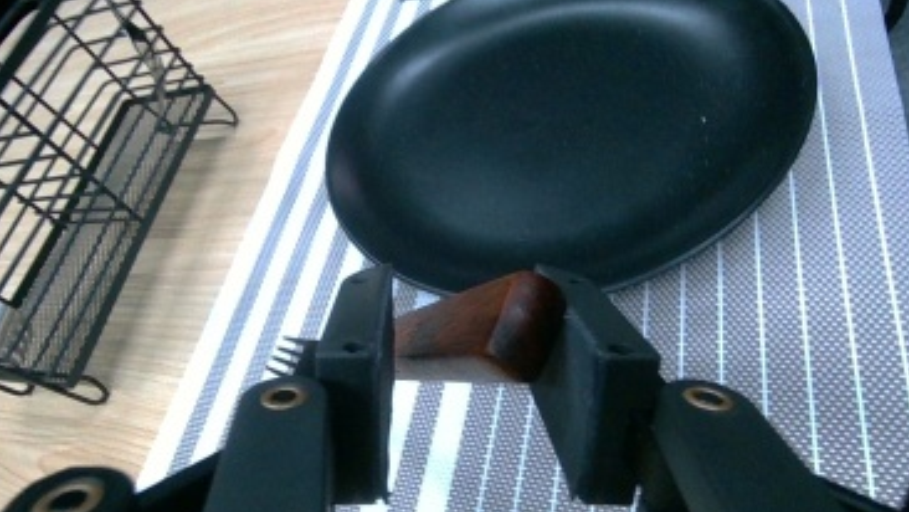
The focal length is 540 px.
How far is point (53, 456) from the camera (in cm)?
28.0
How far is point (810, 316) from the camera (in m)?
0.187
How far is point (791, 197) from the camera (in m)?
0.210
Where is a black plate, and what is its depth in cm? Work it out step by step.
Location: (572, 125)
Opposite edges: (331, 140), (803, 140)
Apparent span = 803 - 331 = 472 px
Physical span ≈ 20.5 cm
Distance from the camera = focal length * physical span / apparent span = 540 * 20.5 / 472 = 23.5 cm
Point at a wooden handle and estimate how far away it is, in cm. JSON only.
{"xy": [512, 319], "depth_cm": 8.9}
